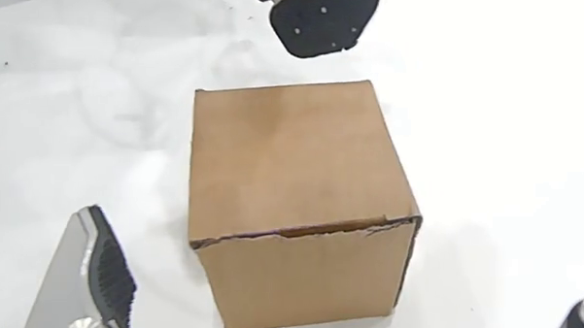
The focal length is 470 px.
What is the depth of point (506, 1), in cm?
42.8
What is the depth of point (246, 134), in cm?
19.4
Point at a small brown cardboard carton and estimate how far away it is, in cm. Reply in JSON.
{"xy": [302, 209], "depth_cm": 17.3}
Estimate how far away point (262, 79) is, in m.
0.34
